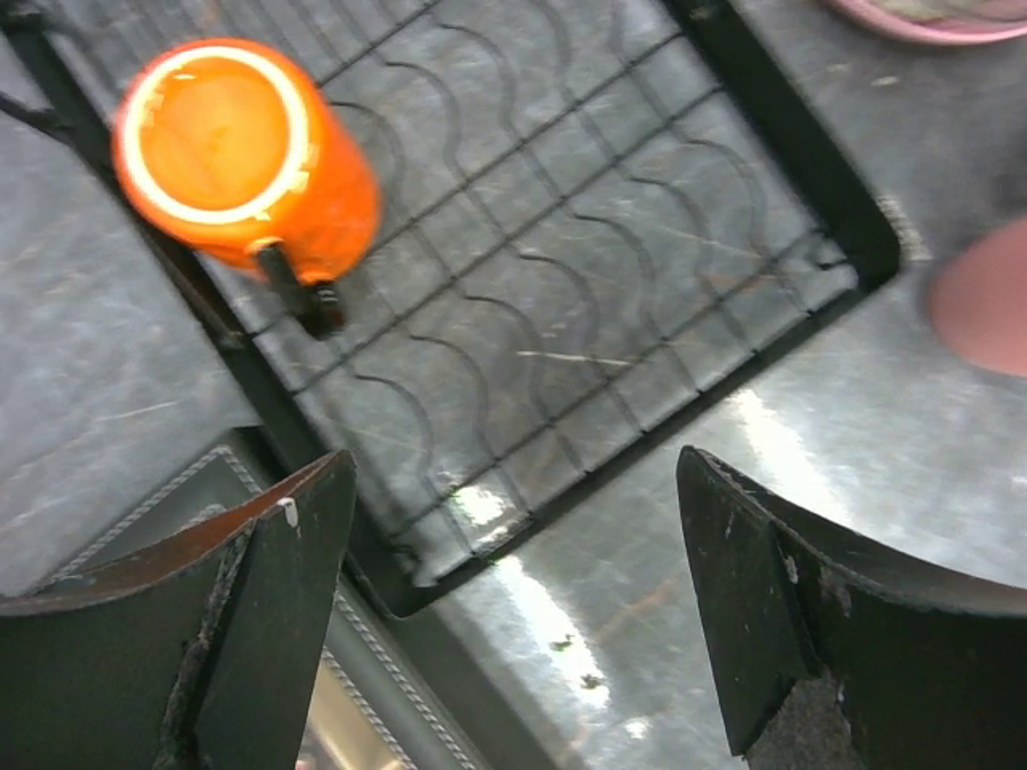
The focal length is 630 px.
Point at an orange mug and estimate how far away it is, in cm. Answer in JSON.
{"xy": [233, 156], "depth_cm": 24.4}
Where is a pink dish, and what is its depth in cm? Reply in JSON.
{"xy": [968, 31], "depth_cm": 32.0}
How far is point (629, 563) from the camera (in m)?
0.344
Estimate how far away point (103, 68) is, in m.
0.356
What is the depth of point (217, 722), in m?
0.083
